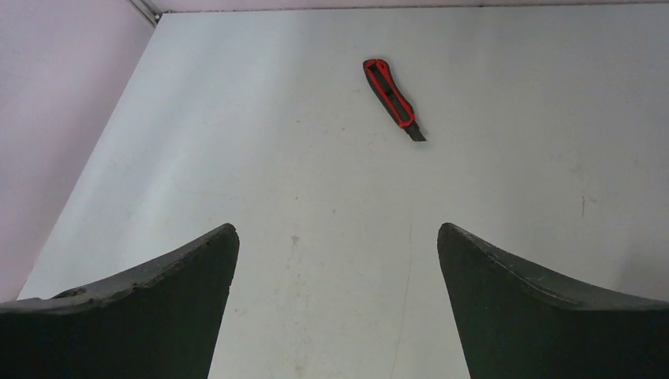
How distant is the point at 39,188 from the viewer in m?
0.67

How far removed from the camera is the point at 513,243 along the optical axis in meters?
0.42

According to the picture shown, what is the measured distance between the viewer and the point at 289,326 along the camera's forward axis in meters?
0.46

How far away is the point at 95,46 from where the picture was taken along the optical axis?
721mm

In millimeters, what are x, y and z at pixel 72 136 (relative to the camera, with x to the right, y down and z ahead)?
(-560, -112, 708)

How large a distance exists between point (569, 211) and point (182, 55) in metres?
0.75

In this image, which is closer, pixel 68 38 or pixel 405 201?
pixel 405 201

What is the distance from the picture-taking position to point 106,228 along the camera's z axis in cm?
60.9

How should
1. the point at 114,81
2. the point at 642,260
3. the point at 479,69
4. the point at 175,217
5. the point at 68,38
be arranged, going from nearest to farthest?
1. the point at 642,260
2. the point at 479,69
3. the point at 175,217
4. the point at 68,38
5. the point at 114,81

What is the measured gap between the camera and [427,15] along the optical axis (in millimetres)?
575

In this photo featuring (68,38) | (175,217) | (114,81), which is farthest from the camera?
(114,81)

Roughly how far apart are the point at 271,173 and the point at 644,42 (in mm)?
560

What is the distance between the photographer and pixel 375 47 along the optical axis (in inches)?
22.86

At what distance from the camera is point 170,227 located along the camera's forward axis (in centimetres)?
57.0

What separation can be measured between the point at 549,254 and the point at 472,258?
1.202 ft

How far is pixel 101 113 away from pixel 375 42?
62.5cm

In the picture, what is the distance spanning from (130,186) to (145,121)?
139mm

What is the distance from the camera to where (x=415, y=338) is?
41.2 cm

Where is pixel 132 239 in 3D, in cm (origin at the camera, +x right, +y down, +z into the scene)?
(-35.4, 8.6, 58.3)

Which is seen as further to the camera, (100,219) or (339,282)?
(100,219)

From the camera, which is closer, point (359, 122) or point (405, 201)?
point (405, 201)

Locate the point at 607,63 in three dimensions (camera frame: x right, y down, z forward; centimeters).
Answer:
(37.2, -17.4, 46.2)

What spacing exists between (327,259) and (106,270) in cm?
39.7
